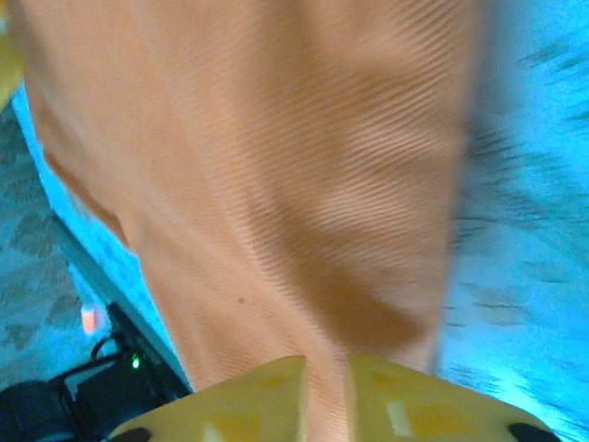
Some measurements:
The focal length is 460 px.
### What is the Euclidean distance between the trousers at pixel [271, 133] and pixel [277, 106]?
Roughly 0.007 m.

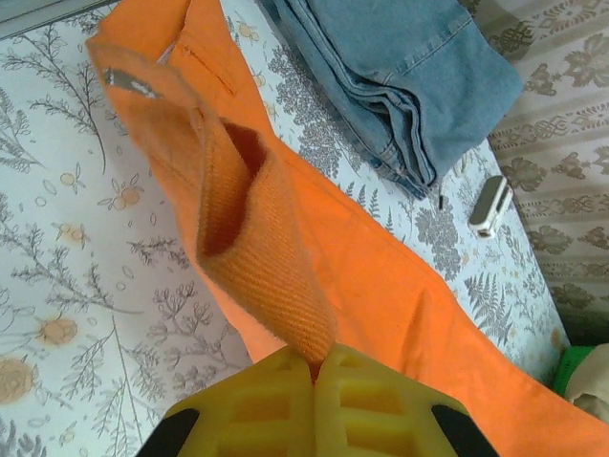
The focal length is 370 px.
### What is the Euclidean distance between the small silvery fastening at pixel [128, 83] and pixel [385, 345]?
Roughly 0.367 m.

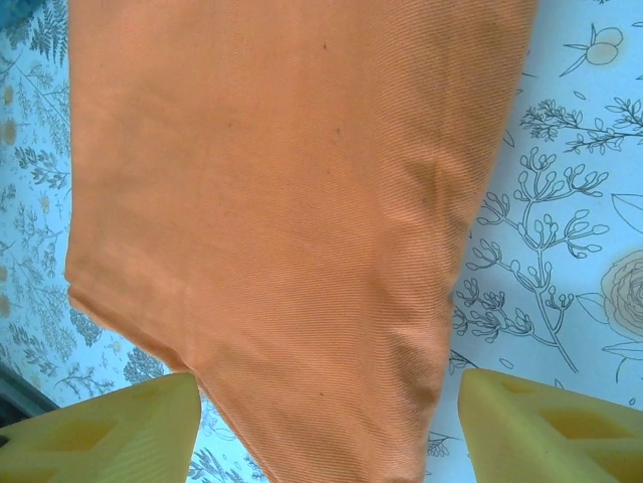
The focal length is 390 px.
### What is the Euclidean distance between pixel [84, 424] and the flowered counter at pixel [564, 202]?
Roughly 0.190 m.

